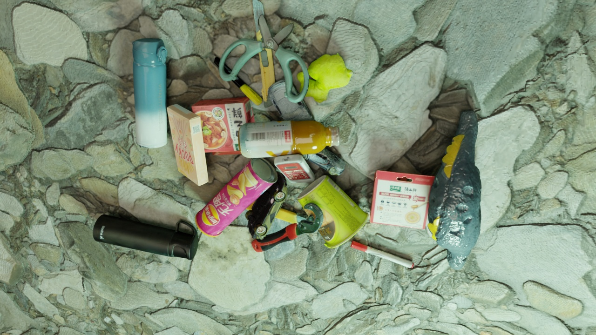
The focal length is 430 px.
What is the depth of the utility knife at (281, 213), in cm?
96.1
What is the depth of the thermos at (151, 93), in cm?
86.0
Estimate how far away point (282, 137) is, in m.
0.778
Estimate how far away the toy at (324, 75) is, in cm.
79.6
